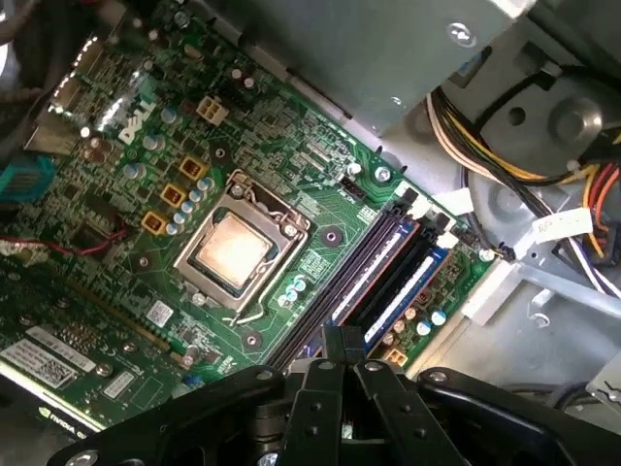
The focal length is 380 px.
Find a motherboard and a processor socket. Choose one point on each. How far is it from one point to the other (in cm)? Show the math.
Motherboard: at (212, 223), depth ≈ 20.7 cm
Processor socket: at (250, 235), depth ≈ 20.7 cm
Gap in the image plane ≈ 2.2 cm
Depth gap = 20.7 - 20.7 = 0.0 cm
Distance = √(gap in the image plane² + depth gap²) = √(2.2² + 0.0²) = 2.2 cm
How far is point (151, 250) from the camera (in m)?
0.214
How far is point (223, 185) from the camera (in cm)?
20.7
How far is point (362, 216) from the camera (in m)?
0.209
